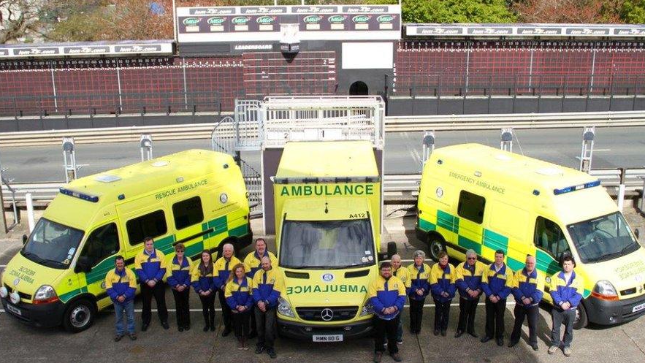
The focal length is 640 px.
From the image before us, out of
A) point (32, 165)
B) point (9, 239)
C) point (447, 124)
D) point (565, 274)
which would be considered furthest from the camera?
point (447, 124)

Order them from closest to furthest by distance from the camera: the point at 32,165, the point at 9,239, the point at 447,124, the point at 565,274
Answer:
the point at 565,274, the point at 9,239, the point at 32,165, the point at 447,124

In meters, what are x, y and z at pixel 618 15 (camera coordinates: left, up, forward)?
(-18.03, 10.11, 38.86)

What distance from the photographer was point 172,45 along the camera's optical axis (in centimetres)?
2796

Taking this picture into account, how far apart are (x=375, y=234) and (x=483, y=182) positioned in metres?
2.50

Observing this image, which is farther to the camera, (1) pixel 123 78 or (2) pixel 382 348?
(1) pixel 123 78

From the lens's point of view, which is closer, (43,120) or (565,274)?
(565,274)

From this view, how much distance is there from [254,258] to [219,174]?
3.12 m

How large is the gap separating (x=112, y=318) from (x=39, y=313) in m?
1.29

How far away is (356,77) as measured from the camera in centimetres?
2901

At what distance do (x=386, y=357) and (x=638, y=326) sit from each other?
4.24 meters

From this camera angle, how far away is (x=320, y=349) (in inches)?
385

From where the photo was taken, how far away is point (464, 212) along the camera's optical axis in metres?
12.1

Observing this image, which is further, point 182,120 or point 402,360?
point 182,120

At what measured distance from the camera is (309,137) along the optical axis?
14153mm

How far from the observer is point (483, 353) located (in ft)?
31.6

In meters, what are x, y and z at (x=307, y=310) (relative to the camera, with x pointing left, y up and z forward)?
(0.21, -1.86, 9.29)

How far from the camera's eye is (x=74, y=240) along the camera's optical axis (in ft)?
34.4

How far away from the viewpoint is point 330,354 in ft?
31.6

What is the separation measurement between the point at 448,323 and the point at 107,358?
533cm

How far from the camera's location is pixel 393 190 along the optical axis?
16404 millimetres

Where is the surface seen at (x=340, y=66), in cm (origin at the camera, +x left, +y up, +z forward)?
(-79, 519, 2901)

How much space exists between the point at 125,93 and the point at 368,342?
21410 mm
